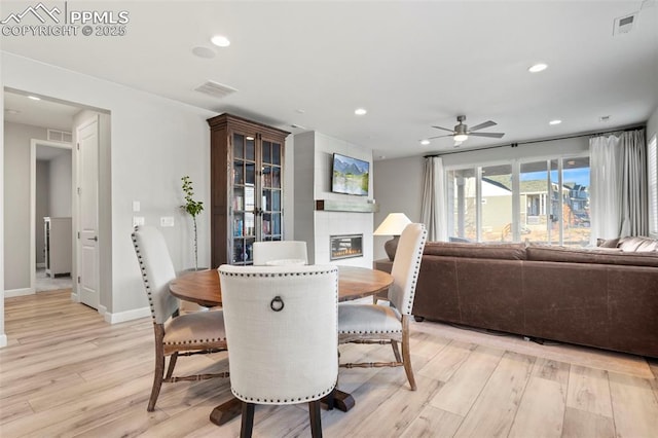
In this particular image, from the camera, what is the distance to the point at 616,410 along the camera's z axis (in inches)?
71.2

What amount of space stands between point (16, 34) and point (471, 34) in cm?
344

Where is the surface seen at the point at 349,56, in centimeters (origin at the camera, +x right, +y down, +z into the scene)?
(17, -141, 289)

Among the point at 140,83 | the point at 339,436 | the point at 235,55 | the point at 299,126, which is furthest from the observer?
the point at 299,126

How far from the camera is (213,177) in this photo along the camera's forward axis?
14.0 ft

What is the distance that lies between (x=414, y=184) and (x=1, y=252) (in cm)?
680

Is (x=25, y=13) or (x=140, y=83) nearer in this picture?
(x=25, y=13)

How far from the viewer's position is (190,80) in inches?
132

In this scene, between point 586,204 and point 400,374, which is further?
point 586,204

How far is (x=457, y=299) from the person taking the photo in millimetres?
3115

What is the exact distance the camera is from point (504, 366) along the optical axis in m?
2.37

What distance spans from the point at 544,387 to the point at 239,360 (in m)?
1.92

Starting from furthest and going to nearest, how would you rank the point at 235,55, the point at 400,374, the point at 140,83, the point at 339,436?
the point at 140,83 → the point at 235,55 → the point at 400,374 → the point at 339,436

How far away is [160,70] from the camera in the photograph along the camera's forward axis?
312 centimetres

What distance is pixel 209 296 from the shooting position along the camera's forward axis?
1.62 meters

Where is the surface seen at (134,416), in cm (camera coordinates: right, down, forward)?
(-103, 105, 177)

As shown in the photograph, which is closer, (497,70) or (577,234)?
(497,70)

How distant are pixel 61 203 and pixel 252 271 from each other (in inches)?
328

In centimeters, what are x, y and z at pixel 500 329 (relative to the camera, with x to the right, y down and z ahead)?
(152, 98, 296)

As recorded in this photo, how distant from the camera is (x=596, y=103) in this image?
414 centimetres

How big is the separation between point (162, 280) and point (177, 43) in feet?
6.22

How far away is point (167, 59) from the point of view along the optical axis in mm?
2906

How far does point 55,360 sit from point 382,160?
699 cm
